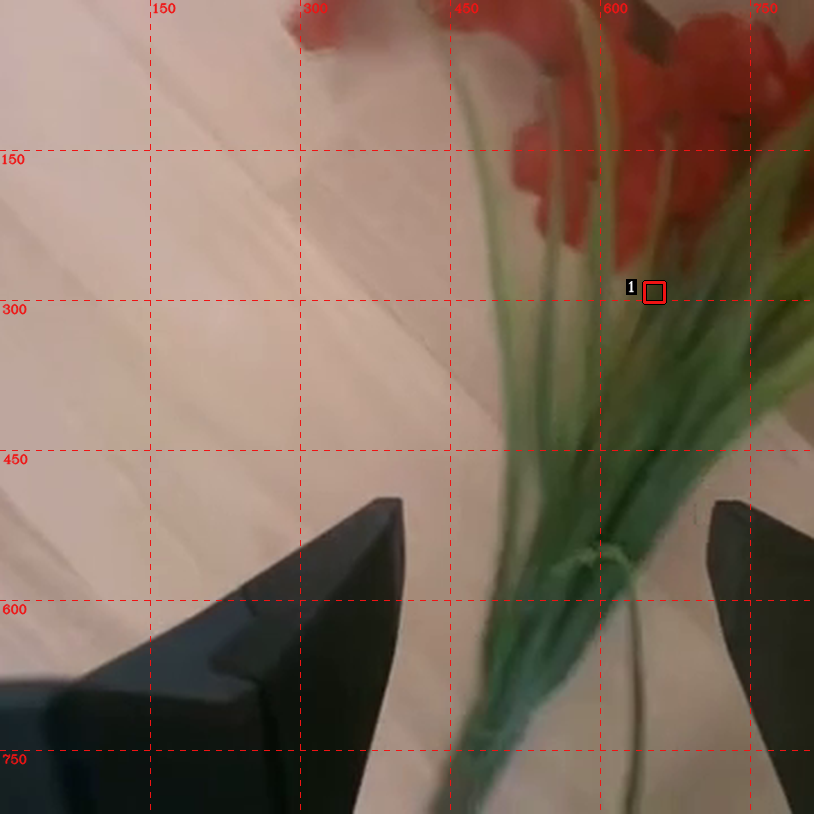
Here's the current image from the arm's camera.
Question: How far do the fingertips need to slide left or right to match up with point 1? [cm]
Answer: 2.4 cm to the right

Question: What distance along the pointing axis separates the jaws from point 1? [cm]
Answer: about 6.3 cm

